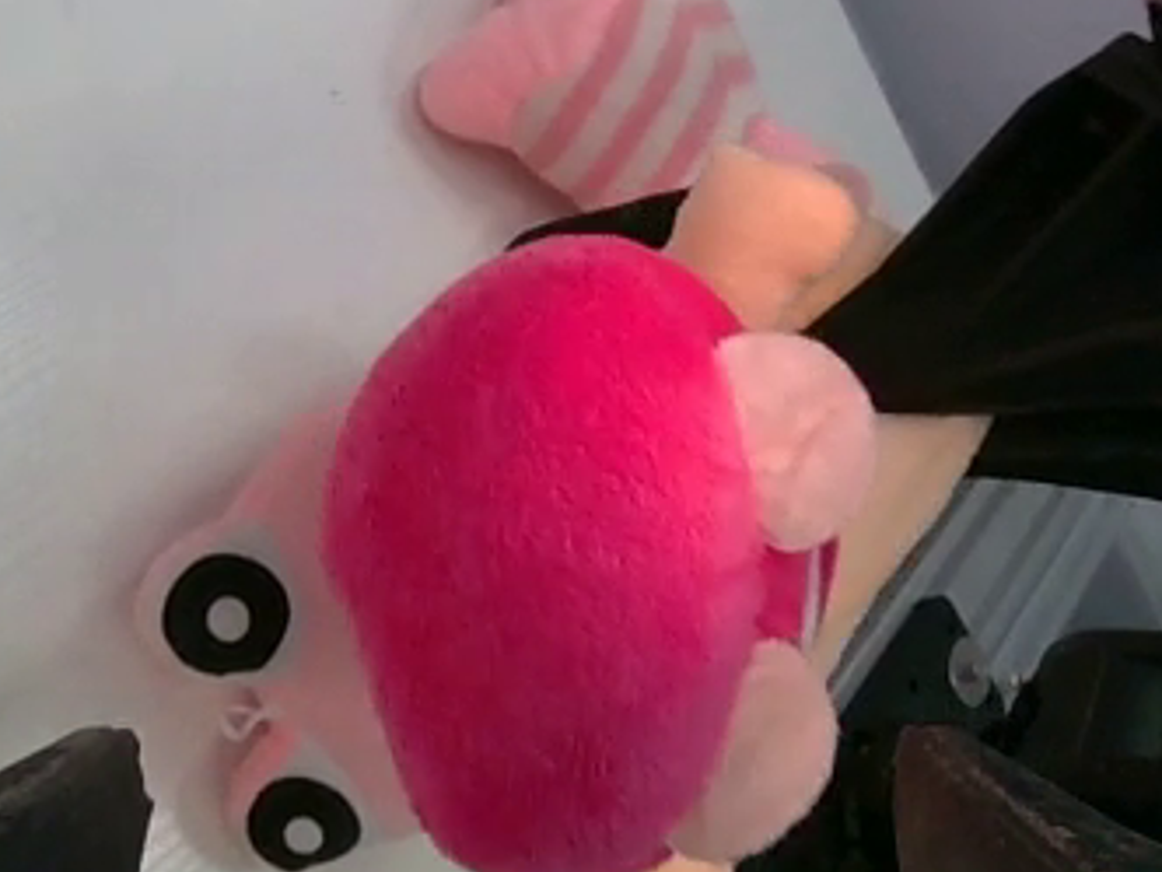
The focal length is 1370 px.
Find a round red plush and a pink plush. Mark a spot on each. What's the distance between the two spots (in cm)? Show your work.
Round red plush: pixel (540, 492), depth ≈ 15.7 cm
Pink plush: pixel (603, 71), depth ≈ 40.5 cm
Gap in the image plane ≈ 14.5 cm
Depth gap = 40.5 − 15.7 = 24.8 cm
Straight-line distance = √(gap in the image plane² + depth gap²) = √(14.5² + 24.8²) = 28.7 cm
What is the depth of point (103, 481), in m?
0.349
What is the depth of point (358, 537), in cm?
17.5
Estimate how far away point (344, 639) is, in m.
0.319
